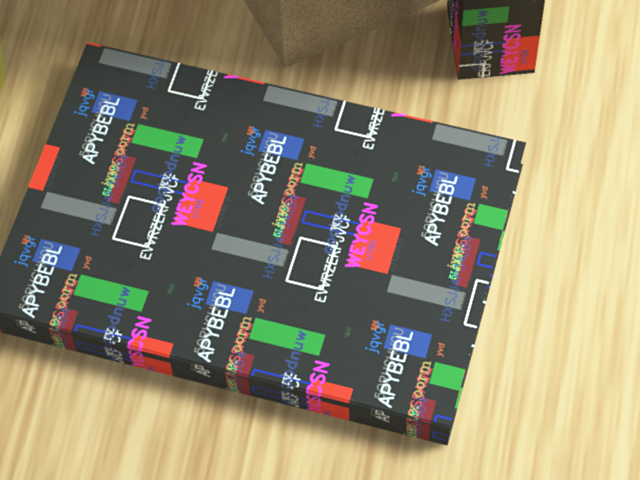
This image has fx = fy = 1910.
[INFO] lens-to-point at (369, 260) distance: 88.6 cm
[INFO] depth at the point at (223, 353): 86.5 cm
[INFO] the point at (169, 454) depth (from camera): 86.6 cm
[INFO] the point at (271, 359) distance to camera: 86.3 cm
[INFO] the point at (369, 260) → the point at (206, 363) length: 9.1 cm
